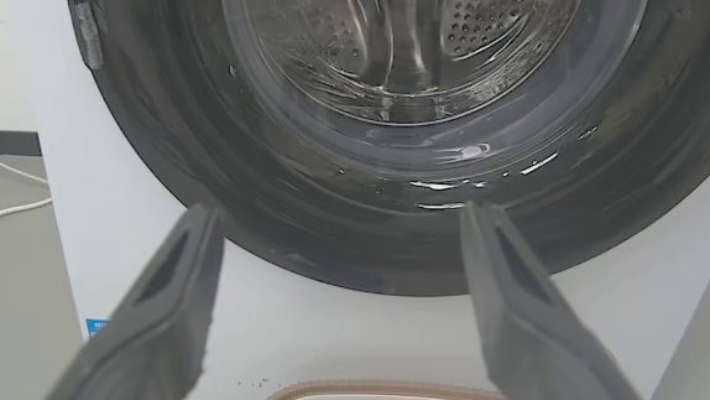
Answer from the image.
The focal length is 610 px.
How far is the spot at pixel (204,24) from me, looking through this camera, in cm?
43.6 centimetres

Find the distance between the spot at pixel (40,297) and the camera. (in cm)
83.2 centimetres

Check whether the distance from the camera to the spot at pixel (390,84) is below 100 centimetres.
yes

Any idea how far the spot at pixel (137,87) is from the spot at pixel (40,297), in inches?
21.0 inches

